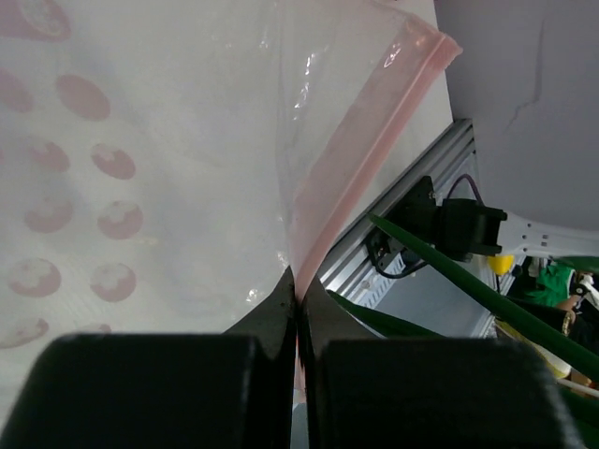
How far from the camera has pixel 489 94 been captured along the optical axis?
0.708 m

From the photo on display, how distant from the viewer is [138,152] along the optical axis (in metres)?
0.305

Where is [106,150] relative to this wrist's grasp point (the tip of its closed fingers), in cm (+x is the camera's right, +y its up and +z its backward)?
(-15.4, 7.9, -13.9)

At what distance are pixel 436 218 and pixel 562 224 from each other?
0.400 meters

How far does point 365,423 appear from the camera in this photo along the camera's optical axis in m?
0.030

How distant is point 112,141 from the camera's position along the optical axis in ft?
0.953

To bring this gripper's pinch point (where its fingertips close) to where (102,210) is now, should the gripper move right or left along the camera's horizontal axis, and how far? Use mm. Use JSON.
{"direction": "left", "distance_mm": 159}

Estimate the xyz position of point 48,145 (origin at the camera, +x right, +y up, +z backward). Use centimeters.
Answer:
(-18.4, 5.9, -26.2)

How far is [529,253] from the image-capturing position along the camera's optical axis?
19.63 inches

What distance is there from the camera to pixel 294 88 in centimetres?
41.0

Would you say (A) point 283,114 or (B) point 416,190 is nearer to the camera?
(A) point 283,114

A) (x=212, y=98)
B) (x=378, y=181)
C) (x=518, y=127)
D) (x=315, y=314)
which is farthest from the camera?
(x=518, y=127)

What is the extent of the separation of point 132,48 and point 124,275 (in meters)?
0.188

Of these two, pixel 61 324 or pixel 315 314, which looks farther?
pixel 61 324

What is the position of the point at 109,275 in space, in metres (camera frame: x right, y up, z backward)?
(-0.161, -0.040, -0.302)

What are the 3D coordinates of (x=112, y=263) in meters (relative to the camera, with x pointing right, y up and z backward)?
(-0.158, -0.030, -0.303)

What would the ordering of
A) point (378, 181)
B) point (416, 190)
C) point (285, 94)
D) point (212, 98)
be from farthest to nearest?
point (416, 190), point (378, 181), point (285, 94), point (212, 98)

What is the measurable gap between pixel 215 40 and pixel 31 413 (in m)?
0.370

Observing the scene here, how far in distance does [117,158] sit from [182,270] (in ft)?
0.381

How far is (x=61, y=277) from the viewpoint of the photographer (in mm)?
278

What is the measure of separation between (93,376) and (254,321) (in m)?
0.058

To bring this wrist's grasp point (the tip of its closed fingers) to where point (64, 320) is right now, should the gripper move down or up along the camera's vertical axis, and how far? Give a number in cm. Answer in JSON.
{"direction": "down", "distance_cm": 5.5}

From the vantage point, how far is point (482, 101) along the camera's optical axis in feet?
2.375

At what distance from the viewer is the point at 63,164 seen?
10.61 inches

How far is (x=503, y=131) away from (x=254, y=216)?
1.957 feet

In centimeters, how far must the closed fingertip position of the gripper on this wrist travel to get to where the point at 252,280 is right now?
26.6

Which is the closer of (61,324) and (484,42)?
(61,324)
